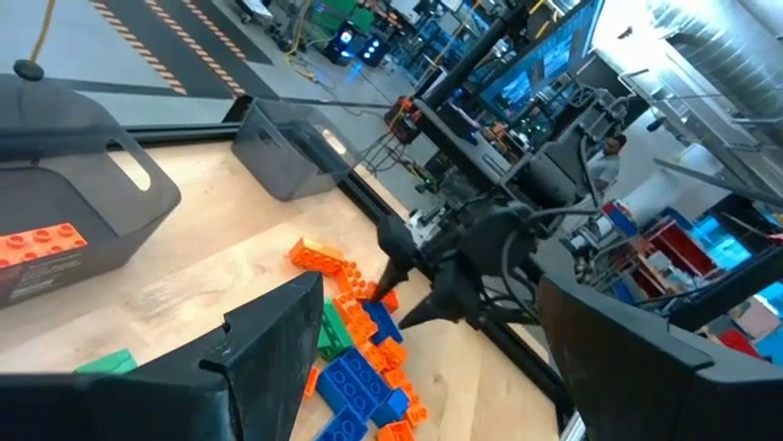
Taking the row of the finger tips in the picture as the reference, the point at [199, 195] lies above it.
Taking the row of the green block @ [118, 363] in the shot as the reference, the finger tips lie above it.
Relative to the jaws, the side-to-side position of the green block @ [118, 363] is 7.8 inches to the left.
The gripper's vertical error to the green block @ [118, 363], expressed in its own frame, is 4.9 inches down.
